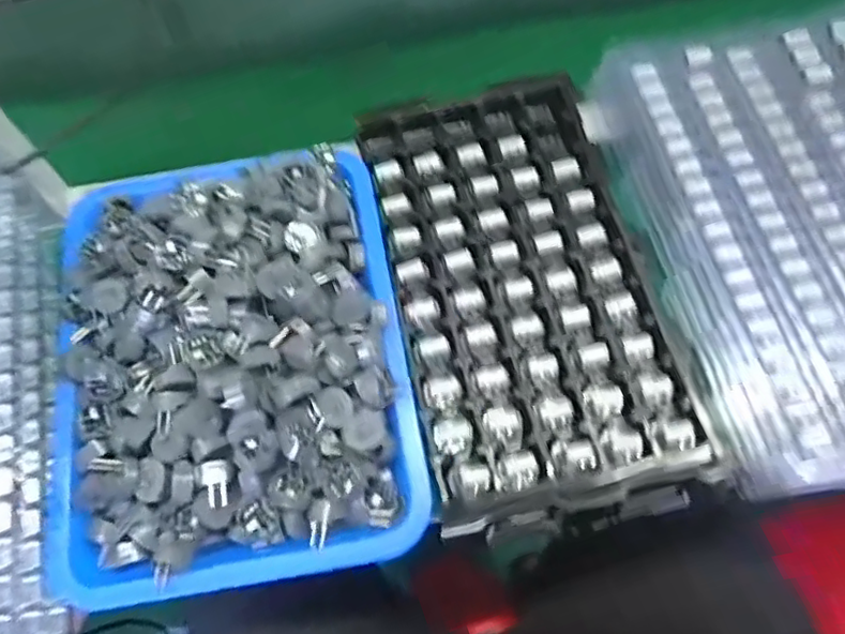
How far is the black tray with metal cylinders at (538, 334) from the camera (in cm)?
50.6
